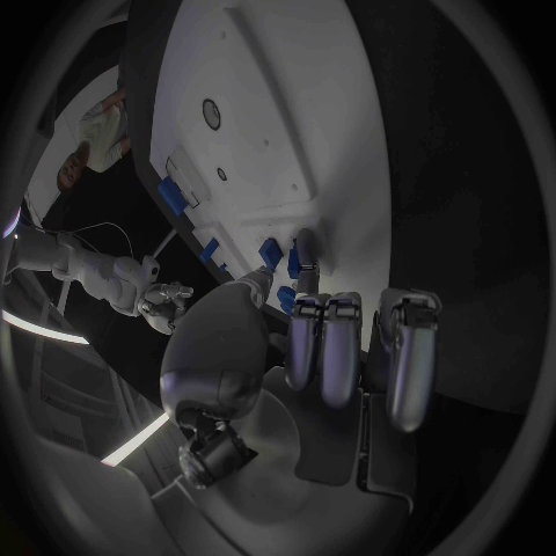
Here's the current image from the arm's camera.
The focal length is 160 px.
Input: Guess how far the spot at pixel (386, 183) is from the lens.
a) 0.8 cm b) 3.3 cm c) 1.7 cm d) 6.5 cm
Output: d)
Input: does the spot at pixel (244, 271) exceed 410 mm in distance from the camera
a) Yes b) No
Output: b)
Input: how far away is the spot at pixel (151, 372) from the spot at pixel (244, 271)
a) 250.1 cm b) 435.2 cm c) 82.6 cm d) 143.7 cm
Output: d)
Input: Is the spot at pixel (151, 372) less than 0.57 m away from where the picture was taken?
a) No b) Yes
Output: a)
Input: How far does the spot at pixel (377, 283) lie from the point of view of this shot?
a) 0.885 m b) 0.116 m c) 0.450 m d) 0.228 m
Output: b)
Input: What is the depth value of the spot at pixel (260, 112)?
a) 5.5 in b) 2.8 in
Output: b)
